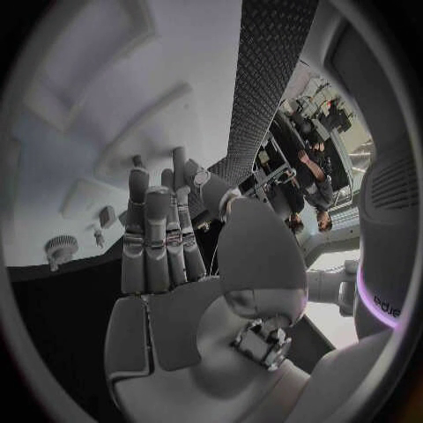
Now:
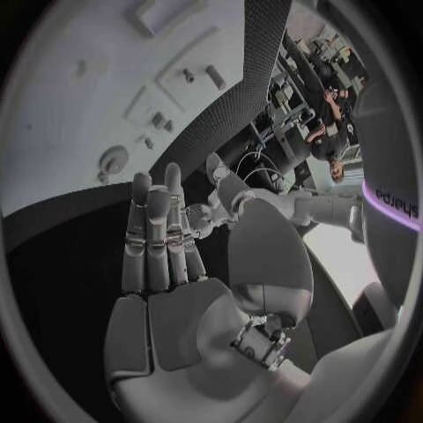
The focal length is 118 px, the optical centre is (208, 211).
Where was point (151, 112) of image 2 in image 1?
[94, 207]
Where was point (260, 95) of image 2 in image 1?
[245, 166]
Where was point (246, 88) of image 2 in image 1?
[229, 163]
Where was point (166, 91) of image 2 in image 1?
[110, 183]
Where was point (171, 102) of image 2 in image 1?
[122, 194]
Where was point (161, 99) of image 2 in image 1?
[106, 192]
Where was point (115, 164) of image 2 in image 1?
[63, 253]
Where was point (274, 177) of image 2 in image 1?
hidden
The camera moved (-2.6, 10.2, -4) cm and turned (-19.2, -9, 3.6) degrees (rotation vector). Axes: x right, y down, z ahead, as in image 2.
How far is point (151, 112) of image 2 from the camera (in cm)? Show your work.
Match in image 1: (94, 207)
Lens distortion: too large to triangulate
Depth by eye ≈ 16.4 cm
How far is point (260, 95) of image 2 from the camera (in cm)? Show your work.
Match in image 1: (245, 166)
Lens distortion: too large to triangulate
Depth by eye ≈ 34.1 cm
